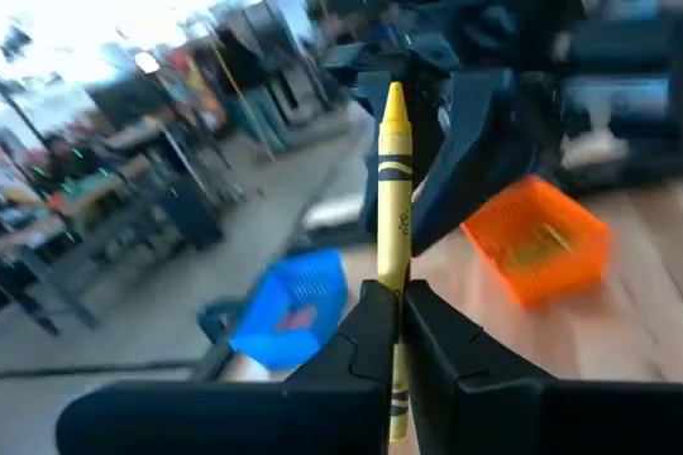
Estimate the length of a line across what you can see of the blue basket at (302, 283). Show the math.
Real size ≈ 16.6 cm
Edges: (263, 364), (330, 250)
Size in the image = √((330 - 263)² + (364 - 250)²) = 132 px
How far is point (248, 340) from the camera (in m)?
0.460
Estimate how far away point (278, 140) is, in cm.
531.9
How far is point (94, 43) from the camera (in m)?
3.984
